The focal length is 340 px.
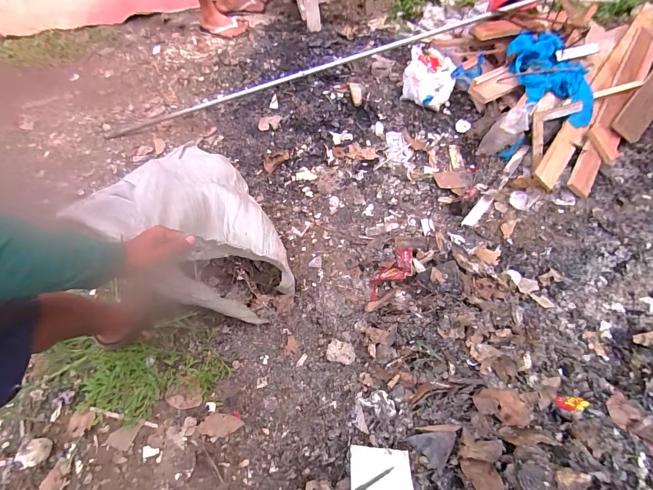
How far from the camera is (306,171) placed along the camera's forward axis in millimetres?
1232

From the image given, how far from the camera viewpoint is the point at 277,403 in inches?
33.50

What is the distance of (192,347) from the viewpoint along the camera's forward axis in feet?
3.049

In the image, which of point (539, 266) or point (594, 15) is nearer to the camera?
point (539, 266)

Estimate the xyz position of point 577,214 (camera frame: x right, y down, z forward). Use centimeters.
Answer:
(78.9, -9.6, 108.3)

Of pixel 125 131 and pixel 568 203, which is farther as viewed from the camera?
pixel 125 131

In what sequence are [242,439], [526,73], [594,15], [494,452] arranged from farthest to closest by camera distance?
[594,15], [526,73], [242,439], [494,452]

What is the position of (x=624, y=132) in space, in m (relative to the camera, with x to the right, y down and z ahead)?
(1.044, -0.396, 1.207)

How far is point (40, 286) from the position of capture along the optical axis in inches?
16.84

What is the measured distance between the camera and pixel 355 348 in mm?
902

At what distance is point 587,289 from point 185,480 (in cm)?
112.5

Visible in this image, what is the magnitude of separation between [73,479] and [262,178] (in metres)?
0.969

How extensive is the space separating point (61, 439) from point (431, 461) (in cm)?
87.2

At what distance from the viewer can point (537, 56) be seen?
1242 mm

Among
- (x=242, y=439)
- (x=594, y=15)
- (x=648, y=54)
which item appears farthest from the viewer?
(x=594, y=15)

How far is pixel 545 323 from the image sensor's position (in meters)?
0.885

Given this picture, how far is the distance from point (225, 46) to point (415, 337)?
1710 mm

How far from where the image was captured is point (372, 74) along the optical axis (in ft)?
4.816

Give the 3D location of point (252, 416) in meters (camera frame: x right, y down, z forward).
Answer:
(-0.180, 0.420, 0.843)

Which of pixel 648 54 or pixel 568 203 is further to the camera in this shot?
pixel 648 54

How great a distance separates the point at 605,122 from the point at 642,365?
849 millimetres

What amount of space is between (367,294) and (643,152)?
1.117 metres

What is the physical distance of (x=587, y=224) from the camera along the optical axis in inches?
41.79
